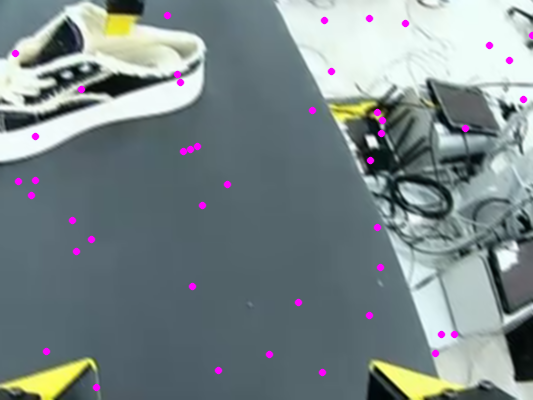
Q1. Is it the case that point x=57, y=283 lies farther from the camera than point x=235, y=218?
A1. no

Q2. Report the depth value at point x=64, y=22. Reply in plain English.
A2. 262 mm from the camera.

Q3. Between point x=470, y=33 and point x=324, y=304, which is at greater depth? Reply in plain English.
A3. The more distant is point x=470, y=33.

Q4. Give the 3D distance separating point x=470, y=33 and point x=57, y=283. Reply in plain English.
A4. About 2546 mm.

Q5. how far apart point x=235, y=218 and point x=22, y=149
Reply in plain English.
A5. It comes to 211 mm.

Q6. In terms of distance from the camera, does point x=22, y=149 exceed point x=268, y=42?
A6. no

